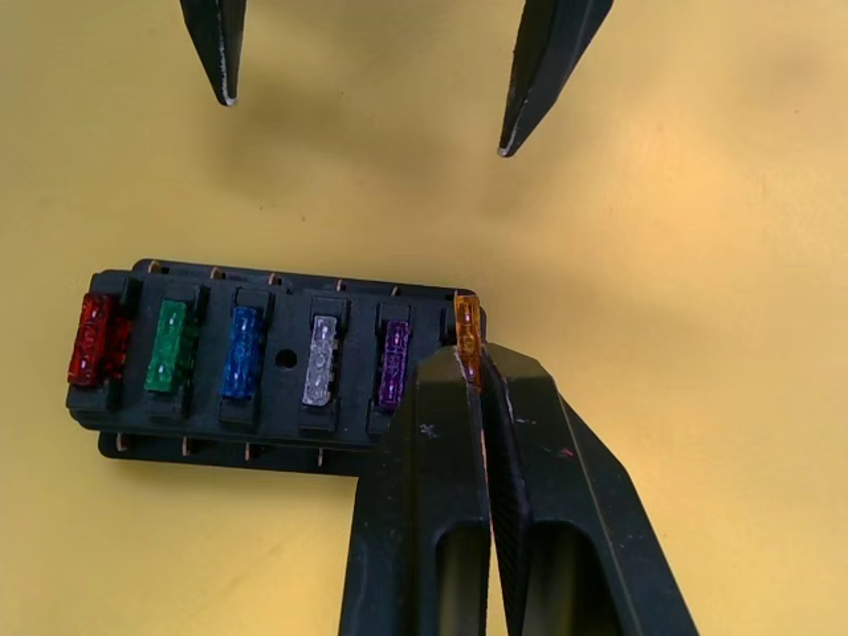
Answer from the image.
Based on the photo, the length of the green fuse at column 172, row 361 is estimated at 18 millimetres.
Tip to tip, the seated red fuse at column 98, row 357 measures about 18 millimetres.
